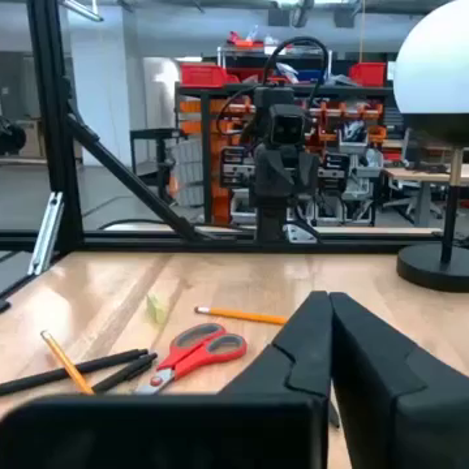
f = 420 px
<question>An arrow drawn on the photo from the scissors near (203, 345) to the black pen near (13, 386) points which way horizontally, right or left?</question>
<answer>Left.</answer>
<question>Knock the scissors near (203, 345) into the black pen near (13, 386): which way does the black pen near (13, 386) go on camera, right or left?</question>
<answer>Left.</answer>
